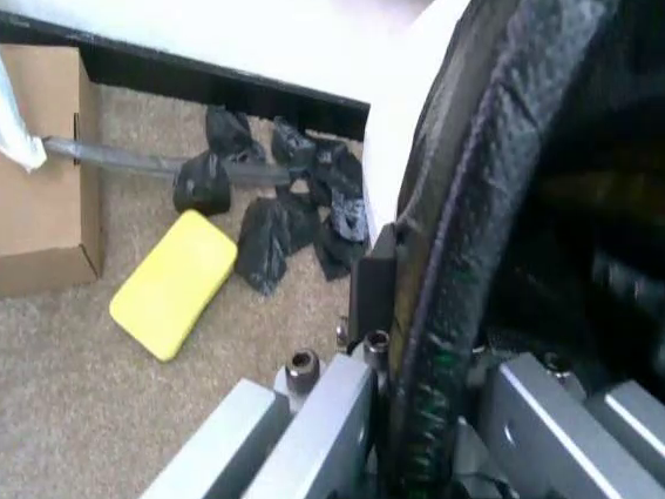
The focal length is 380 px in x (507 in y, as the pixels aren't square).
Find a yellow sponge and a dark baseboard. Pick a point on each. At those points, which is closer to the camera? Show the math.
Yellow sponge: pixel (160, 303), depth ≈ 37.1 cm
Dark baseboard: pixel (115, 62), depth ≈ 44.8 cm
Comparison: 37.1 < 44.8
Closer to the camera: yellow sponge
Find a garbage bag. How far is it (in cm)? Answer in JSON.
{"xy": [201, 182], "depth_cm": 42.1}
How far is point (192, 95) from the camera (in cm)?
48.8
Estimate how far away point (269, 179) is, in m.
0.48
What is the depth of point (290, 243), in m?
0.46
